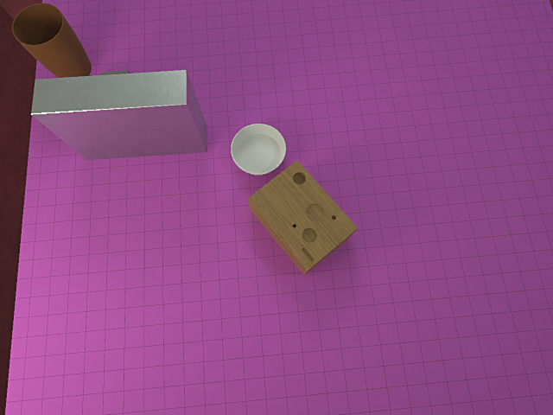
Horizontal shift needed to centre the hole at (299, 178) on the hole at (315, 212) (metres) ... 0.070
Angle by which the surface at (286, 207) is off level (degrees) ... 0
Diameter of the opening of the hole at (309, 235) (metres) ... 0.026
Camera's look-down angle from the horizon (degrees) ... 74
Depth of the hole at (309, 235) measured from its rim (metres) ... 0.006
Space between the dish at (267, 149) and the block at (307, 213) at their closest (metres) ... 0.027
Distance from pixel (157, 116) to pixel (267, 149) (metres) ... 0.236
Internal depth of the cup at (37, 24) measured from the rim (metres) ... 0.136
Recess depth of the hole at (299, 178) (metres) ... 0.011
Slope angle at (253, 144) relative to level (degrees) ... 0
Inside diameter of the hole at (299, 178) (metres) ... 0.024
